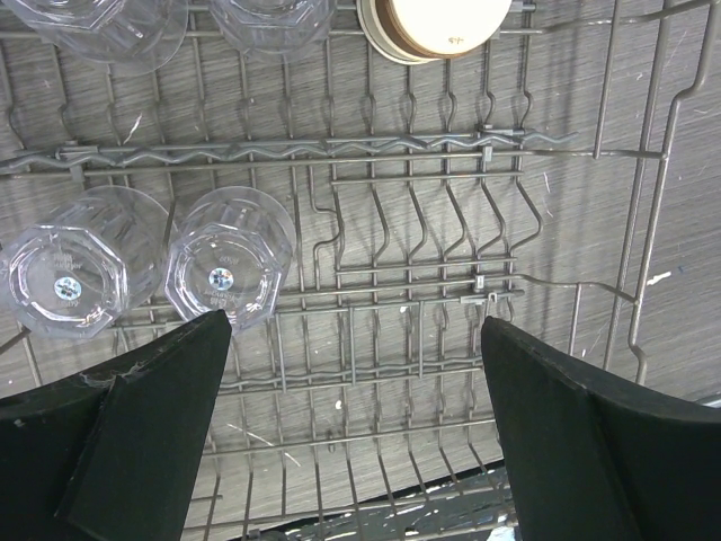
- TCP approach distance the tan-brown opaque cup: 15.4 centimetres
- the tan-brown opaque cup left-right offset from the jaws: 2.6 centimetres to the right
